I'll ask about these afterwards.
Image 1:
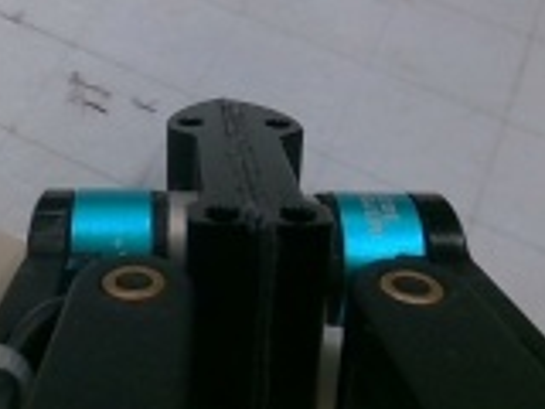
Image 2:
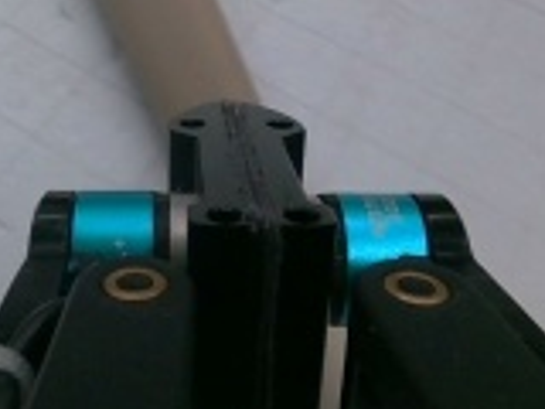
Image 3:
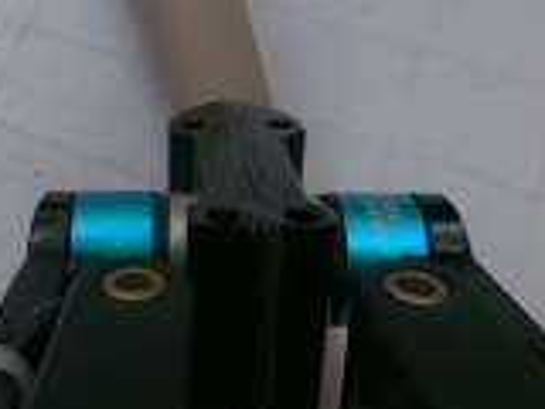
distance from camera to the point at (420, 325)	2.6 in.
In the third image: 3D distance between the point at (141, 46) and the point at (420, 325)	3.5 in.
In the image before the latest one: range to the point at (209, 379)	3.1 in.
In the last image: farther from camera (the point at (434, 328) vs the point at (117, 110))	The point at (117, 110).
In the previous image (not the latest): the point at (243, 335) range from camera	3.0 in.
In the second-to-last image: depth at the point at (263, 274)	2.9 in.
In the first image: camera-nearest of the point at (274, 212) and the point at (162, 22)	The point at (274, 212).
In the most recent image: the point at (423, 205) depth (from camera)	3.2 in.
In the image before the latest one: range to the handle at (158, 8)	6.0 in.
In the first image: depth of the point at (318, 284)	2.9 in.
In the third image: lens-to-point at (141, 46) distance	5.4 in.
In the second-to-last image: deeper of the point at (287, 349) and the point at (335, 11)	The point at (335, 11).
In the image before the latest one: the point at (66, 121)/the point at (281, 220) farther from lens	The point at (66, 121).
